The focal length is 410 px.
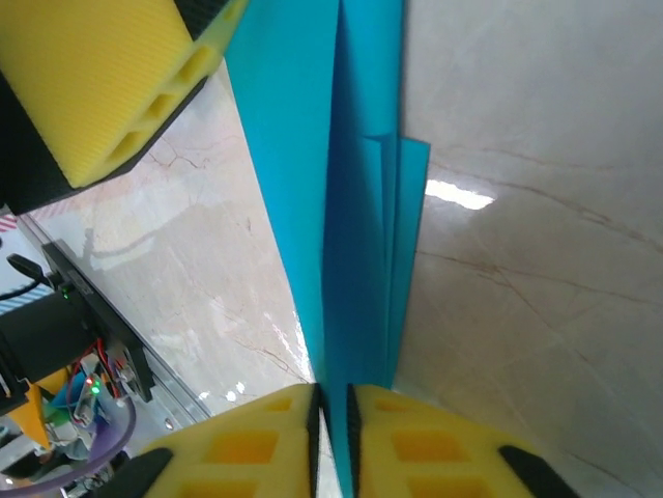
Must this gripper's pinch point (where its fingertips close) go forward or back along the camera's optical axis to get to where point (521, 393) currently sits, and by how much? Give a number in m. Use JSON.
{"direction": "back", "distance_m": 0.021}

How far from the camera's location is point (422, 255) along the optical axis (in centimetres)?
7.6

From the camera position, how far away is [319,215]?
0.085 m

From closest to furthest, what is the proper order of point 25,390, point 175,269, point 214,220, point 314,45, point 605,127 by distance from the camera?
point 605,127 < point 314,45 < point 214,220 < point 175,269 < point 25,390

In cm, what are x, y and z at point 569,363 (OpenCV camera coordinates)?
(3.8, 1.8, 6.4)

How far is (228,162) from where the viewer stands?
110 mm

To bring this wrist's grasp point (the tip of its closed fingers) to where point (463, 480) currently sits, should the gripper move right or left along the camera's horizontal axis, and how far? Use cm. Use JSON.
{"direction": "right", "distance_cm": 1.8}

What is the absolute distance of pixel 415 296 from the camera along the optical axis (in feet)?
0.266

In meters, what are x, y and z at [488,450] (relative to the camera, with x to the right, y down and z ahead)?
(0.024, 0.030, 0.061)

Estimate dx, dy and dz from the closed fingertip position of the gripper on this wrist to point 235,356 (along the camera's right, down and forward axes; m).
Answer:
(-0.039, 0.008, 0.074)

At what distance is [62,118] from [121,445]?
35.3 cm

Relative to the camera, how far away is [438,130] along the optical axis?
0.208 ft

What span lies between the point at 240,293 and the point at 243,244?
2.3cm

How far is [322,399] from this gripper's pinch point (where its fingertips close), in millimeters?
4

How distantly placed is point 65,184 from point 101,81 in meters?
0.023

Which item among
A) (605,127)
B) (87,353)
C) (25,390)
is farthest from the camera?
(87,353)

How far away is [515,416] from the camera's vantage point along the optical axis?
7.5cm

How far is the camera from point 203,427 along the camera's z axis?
69 mm

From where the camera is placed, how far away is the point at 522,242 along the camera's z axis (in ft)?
0.200

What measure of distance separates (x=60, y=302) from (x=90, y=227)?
0.382 feet

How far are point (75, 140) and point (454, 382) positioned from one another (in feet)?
0.294

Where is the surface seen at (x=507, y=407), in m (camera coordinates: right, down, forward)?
(0.034, 0.029, 0.076)

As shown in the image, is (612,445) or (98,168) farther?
(98,168)

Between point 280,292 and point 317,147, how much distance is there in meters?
0.053

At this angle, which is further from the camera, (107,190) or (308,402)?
(107,190)

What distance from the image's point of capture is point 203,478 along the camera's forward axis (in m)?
0.057
